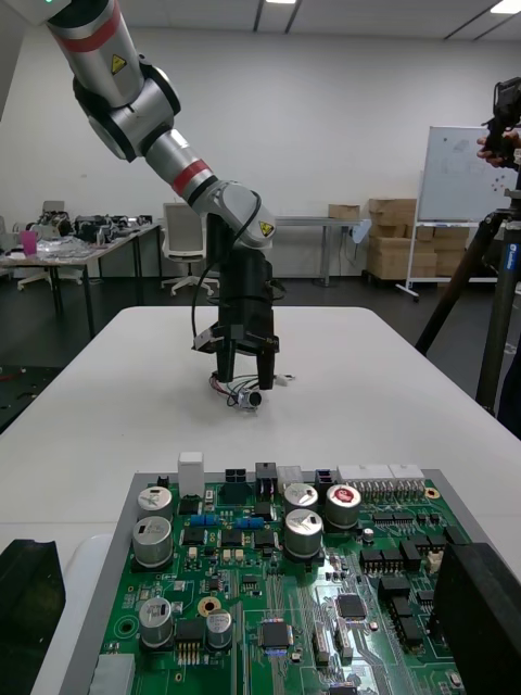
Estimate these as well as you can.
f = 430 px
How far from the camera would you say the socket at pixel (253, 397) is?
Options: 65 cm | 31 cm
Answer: 65 cm
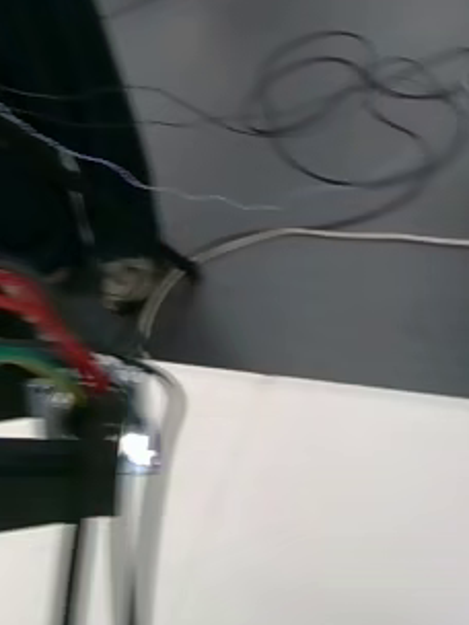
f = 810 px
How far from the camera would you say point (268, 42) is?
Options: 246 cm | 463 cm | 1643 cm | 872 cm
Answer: 246 cm
